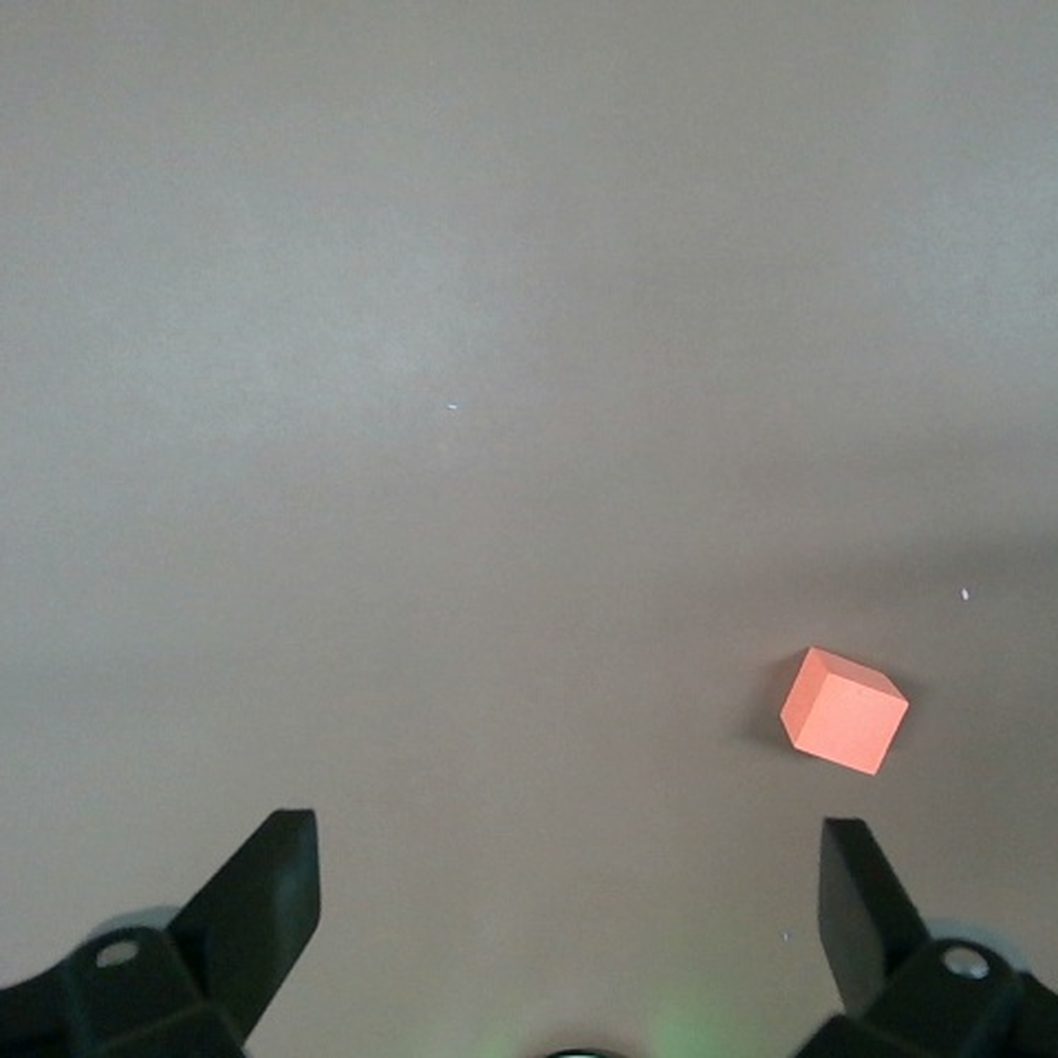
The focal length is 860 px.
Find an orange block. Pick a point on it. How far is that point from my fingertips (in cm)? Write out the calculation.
Where the fingertips would meet: at (570, 861), depth ≈ 16.4 cm
Orange block: at (845, 713), depth ≈ 59.1 cm
Ahead = object depth - fingertip depth = 59.1 - 16.4 = 42.7 cm
Right of the fingertips ≈ 16.4 cm
Down from the fingertips ≈ 5.9 cm
Total distance = sqrt(ahead^2 + right^2 + down^2) = sqrt(42.7^2 + 16.4^2 + 5.9^2) = 46.1 cm
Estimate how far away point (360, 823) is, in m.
0.671
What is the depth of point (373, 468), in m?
0.616
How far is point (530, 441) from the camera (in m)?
0.613
